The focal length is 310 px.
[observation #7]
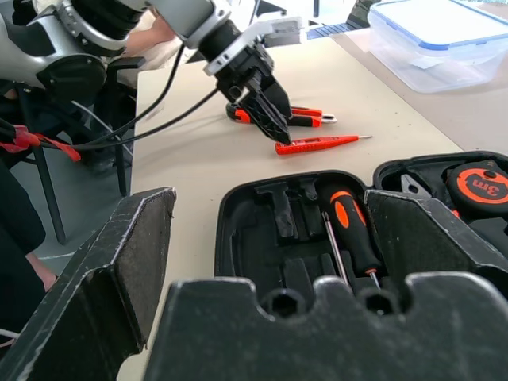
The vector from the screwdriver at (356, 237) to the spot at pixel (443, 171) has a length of 0.124 m.
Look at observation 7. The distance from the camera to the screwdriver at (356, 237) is 0.260 m.
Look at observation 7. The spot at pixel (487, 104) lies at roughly 0.423 m from the camera.
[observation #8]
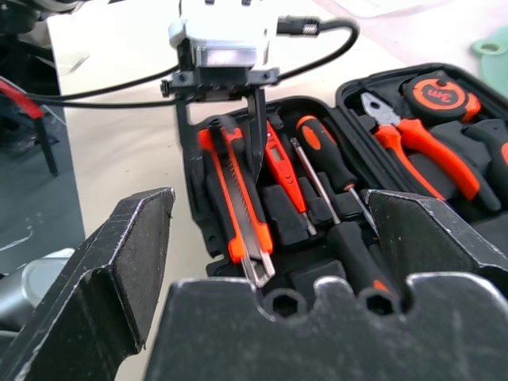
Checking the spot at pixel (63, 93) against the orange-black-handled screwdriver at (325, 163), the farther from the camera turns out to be the spot at pixel (63, 93).
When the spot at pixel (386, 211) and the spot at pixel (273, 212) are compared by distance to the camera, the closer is the spot at pixel (386, 211).
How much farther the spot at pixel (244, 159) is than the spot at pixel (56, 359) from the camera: 0.199 m.
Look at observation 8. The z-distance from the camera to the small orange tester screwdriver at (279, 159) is 0.263 m.
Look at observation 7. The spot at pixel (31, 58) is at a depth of 0.297 m.
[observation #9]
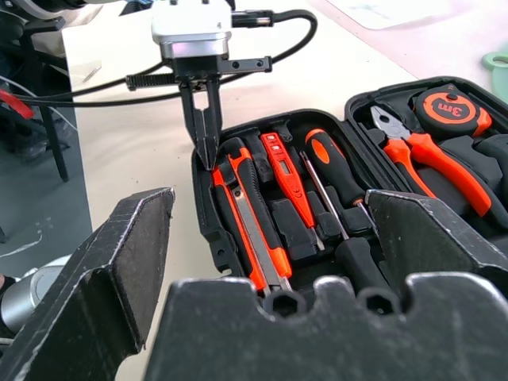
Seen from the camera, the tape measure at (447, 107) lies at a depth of 0.292 m.
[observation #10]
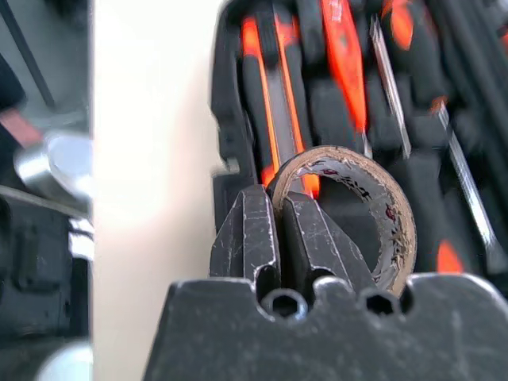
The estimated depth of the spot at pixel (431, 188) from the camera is 0.146 m.
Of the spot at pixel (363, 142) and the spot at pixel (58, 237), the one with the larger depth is the spot at pixel (58, 237).
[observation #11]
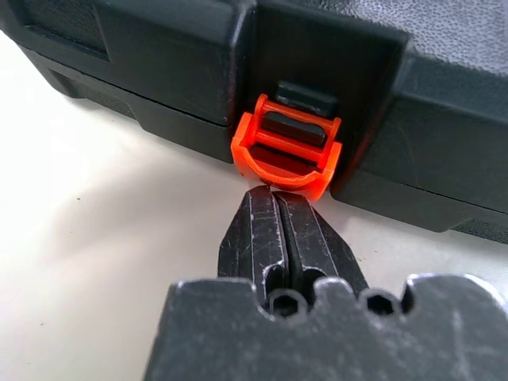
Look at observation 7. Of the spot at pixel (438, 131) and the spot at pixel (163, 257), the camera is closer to the spot at pixel (163, 257).
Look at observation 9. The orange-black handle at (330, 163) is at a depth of 0.263 m.
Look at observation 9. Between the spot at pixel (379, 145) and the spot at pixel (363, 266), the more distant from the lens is the spot at pixel (379, 145).
